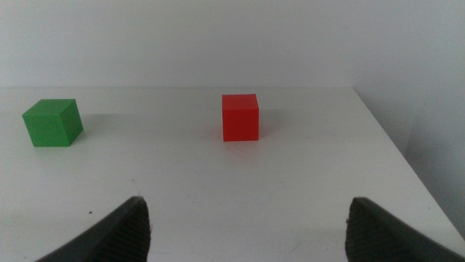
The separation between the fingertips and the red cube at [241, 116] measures 328 millimeters.
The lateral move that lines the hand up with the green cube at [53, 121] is 247 millimeters left.
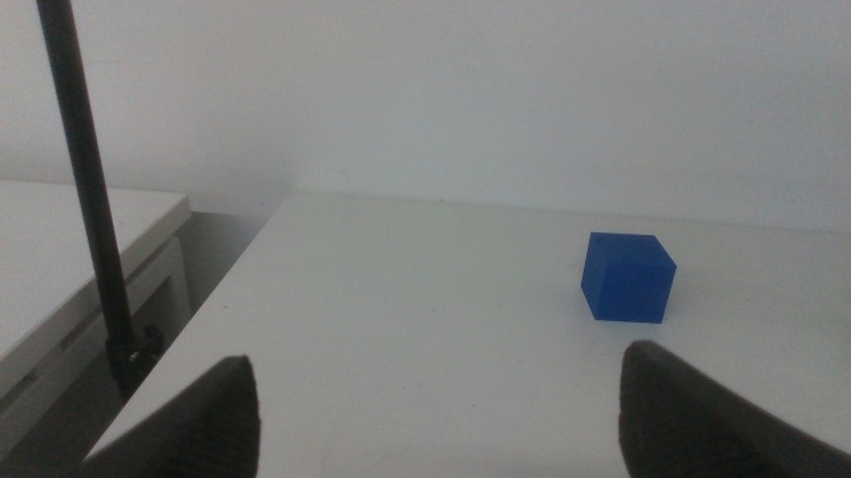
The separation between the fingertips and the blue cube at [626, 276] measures 355 millimeters.
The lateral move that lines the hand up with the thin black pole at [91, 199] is 246 millimeters left.
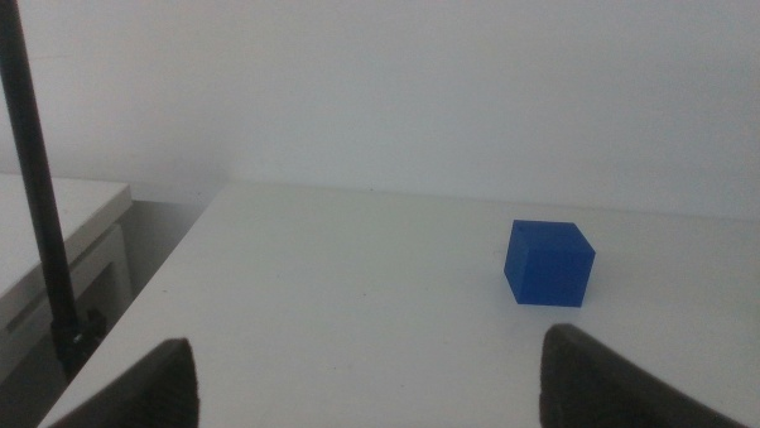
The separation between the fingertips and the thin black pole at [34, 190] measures 411 millimeters.
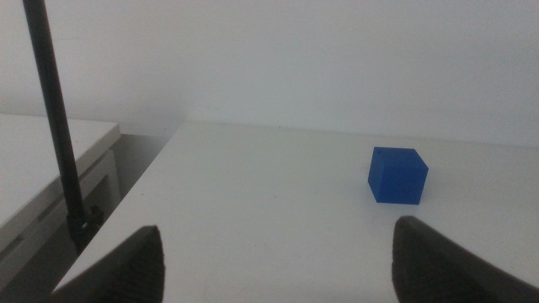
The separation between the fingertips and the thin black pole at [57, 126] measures 410 millimeters.
